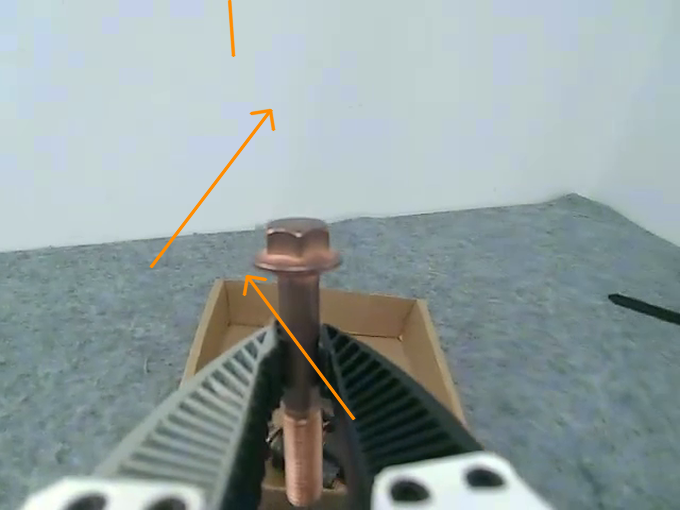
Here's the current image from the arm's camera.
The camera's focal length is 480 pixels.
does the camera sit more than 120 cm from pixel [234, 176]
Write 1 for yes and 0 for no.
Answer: 0
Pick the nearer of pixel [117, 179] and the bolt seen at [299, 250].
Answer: The bolt seen at [299, 250].
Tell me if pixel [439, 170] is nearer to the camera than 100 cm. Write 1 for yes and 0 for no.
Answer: 1
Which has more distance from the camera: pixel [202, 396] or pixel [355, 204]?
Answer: Pixel [355, 204].
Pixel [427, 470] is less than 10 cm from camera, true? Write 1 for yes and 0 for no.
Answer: 1
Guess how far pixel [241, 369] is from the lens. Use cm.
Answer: About 10.2 cm.
